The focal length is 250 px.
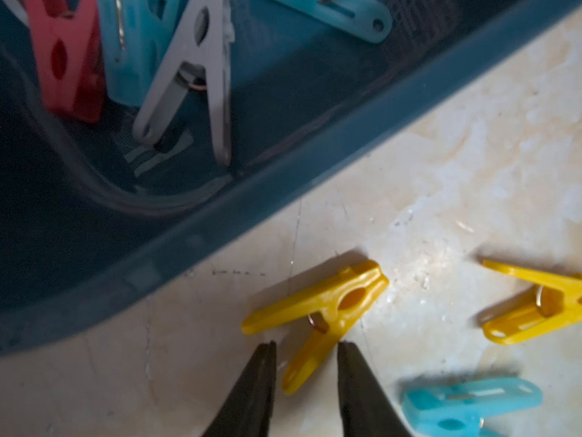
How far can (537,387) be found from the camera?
0.101 metres

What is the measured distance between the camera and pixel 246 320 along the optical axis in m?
0.101

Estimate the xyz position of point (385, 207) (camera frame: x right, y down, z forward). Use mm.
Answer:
(40, -4, 103)

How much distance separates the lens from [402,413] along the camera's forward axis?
0.108 meters

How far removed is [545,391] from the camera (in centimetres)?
10.9

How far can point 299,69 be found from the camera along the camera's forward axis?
9.5 cm

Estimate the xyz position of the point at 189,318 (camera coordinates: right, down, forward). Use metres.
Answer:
(-0.040, 0.037, 0.104)

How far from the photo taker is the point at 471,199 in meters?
0.104

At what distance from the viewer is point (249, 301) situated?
10.4cm

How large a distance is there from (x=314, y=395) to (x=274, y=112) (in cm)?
10.9

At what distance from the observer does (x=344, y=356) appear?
0.286 feet

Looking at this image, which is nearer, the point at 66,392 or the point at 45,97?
the point at 45,97

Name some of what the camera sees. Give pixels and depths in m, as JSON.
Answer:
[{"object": "yellow A-shaped plastic clothespin", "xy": [326, 303], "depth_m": 0.093}]

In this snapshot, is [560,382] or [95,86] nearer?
[95,86]

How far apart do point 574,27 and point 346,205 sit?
4.86 inches

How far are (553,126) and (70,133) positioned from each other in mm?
193

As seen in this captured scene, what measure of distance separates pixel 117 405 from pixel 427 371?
128 mm
